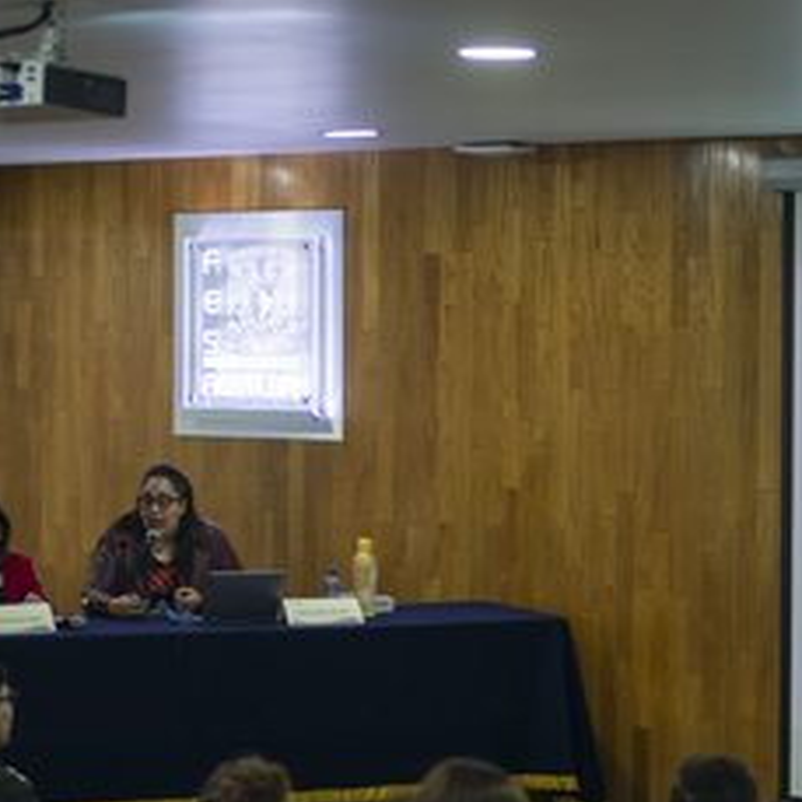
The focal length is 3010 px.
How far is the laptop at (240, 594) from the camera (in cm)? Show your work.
Edge pixels: (201, 596), (283, 597)
True span: about 30.9 cm
Apparent span = sqrt((283 - 201)^2 + (597 - 596)^2) = 82 px
Distance from the camera = focal length * true span / apparent span = 3010 * 30.9 / 82 = 1134.3 cm
